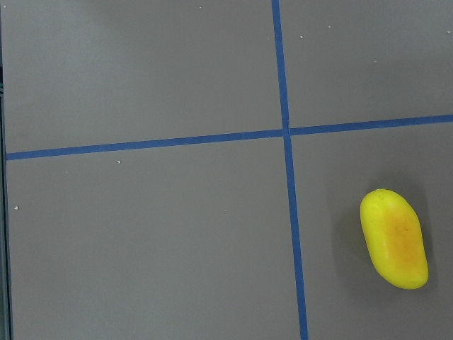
Operator: Sanity check: how long is the mango at x=393, y=239 really? Answer in a sentence.
Robot: The physical length of the mango at x=393, y=239 comes to roughly 0.115 meters.
Operator: Can you tell how far the mango at x=393, y=239 is from the camera? Answer in a sentence.
Robot: From where the picture was taken, the mango at x=393, y=239 is about 0.363 meters away.
